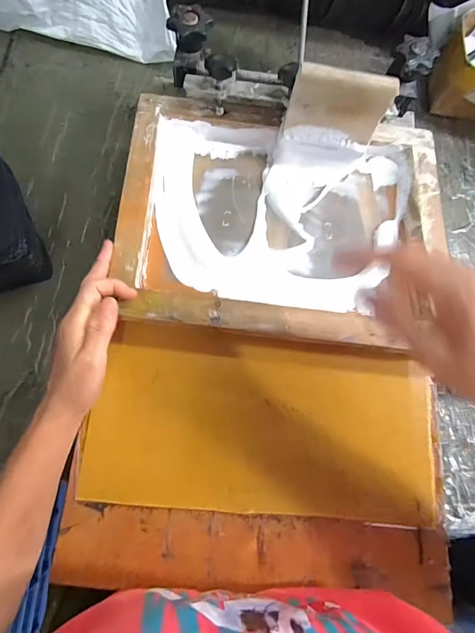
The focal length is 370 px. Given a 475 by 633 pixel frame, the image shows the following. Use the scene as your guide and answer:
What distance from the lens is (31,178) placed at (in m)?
0.454

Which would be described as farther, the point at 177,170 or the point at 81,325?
the point at 177,170

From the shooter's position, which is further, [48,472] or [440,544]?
[440,544]

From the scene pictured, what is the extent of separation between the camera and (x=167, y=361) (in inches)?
15.18

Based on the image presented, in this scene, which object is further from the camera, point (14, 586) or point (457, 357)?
point (14, 586)

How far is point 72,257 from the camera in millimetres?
444

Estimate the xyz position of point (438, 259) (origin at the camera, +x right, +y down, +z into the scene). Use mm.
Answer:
(119, -35, 223)

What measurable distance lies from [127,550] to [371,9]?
2.518 feet

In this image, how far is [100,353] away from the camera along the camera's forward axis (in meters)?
0.303

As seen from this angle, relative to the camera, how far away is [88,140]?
479mm

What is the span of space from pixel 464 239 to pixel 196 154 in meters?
0.379

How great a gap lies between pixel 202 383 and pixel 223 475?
8.9 cm

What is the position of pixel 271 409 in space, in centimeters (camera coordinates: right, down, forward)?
(3.3, 9.3, 38.8)

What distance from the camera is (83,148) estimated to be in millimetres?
476

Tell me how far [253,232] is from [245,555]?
31.8 cm

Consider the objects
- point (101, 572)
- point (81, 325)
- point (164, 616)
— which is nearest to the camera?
point (164, 616)

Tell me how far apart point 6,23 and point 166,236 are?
0.436 metres

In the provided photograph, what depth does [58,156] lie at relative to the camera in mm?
469

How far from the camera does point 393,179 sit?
0.447 meters

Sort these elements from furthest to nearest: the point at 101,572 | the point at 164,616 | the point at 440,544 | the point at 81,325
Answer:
the point at 440,544 > the point at 101,572 > the point at 81,325 > the point at 164,616

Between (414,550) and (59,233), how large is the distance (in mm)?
514

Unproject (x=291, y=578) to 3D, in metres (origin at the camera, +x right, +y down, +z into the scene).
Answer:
(0.047, 0.234, 0.362)

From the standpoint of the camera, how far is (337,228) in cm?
42.5
